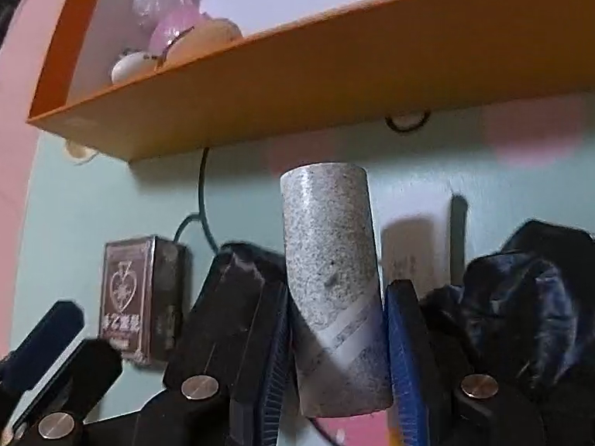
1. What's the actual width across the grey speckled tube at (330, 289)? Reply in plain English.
The real-world width of the grey speckled tube at (330, 289) is close to 2.2 cm.
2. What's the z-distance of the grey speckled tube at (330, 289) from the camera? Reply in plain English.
The grey speckled tube at (330, 289) is at a depth of 11.0 cm.
